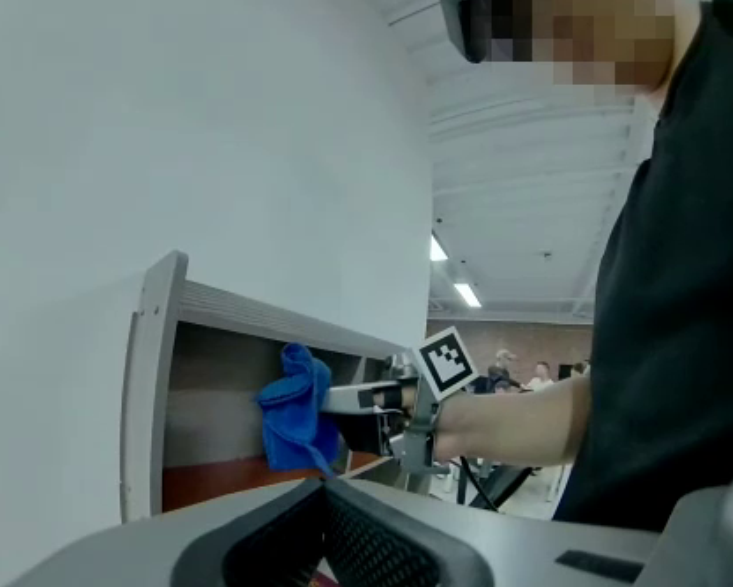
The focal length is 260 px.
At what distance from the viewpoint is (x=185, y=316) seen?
20.3 cm

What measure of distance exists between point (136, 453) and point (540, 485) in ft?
13.357

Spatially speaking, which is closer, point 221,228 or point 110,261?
point 110,261

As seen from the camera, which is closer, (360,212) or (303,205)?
(303,205)

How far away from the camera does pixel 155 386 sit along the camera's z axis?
6.68 inches

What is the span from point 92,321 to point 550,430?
556 millimetres

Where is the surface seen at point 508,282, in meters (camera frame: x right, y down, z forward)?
(2.339, -0.230, 4.318)

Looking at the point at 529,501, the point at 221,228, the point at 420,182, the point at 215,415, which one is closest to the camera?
the point at 215,415

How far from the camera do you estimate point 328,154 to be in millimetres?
636

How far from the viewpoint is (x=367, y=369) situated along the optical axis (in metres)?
0.687

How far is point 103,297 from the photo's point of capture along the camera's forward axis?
23.1cm

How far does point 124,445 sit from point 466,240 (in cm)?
364.7

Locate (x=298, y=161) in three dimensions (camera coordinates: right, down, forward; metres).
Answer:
(-0.135, -0.286, 0.544)

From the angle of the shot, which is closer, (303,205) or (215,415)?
(215,415)

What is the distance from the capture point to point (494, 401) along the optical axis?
28.8 centimetres

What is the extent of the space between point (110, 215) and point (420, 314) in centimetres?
98.4

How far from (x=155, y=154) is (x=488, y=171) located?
97.27 inches

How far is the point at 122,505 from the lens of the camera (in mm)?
183

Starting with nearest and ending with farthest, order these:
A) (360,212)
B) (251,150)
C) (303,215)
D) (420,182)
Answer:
(251,150)
(303,215)
(360,212)
(420,182)

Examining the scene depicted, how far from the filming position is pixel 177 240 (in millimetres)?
321

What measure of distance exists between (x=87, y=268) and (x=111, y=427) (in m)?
0.203

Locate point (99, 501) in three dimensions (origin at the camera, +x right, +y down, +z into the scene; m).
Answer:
(-0.333, 0.250, 0.165)

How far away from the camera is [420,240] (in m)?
1.097
